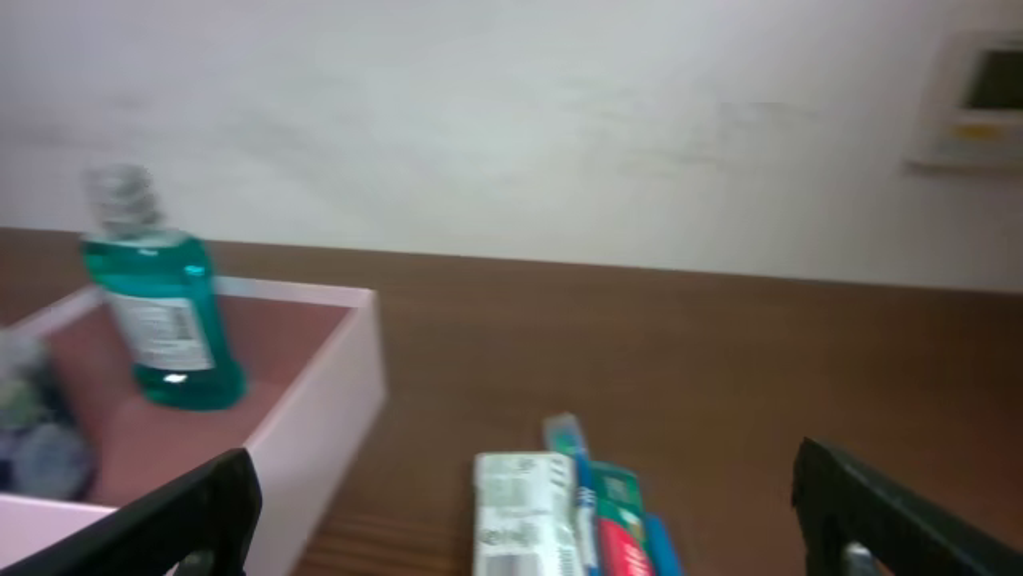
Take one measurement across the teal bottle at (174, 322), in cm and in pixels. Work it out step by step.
Actual span: about 17.6 cm
Edges: (105, 168), (213, 409)
Apparent span = sqrt((213 - 105)^2 + (409 - 168)^2) = 264 px
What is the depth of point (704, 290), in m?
0.580
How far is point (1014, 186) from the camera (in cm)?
53.8
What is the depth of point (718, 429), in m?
0.377
